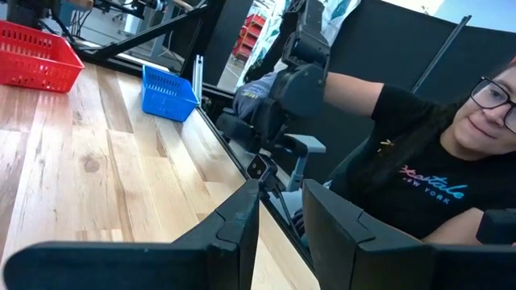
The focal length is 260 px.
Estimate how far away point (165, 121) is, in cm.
54.6
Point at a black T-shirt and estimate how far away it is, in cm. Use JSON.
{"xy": [441, 185], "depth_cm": 49.4}
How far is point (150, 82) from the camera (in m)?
0.608
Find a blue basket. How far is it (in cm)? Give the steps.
Pixel: (169, 100)
Edges: (142, 88), (198, 103)
Apparent size = sqrt((198 - 142)^2 + (103 - 88)^2) = 58 px
Physical size: about 11.1 cm
Distance from the camera = focal length * physical size / apparent size = 260 * 11.1 / 58 = 49.8 cm
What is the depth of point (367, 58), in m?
1.900
